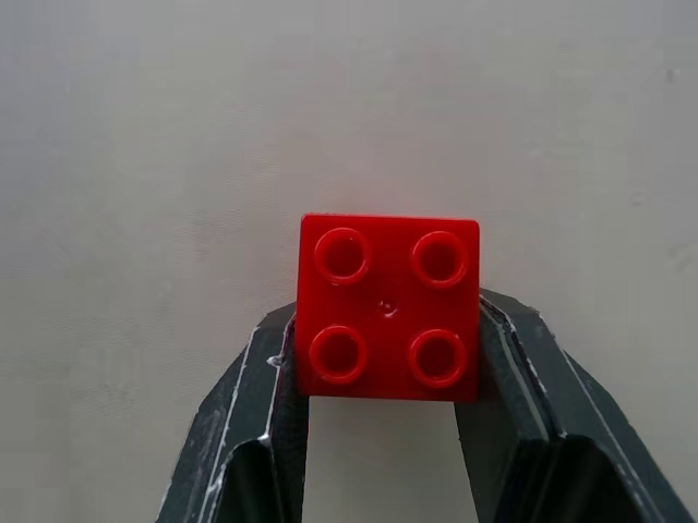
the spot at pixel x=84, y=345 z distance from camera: 10.8 cm
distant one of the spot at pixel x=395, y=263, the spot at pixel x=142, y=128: the spot at pixel x=142, y=128
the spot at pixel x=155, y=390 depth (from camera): 10.7 cm
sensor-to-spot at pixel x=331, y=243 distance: 7.5 cm
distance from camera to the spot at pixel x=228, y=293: 10.9 cm
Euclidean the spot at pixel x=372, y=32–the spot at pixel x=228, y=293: 7.9 cm
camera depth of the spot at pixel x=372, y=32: 11.4 cm
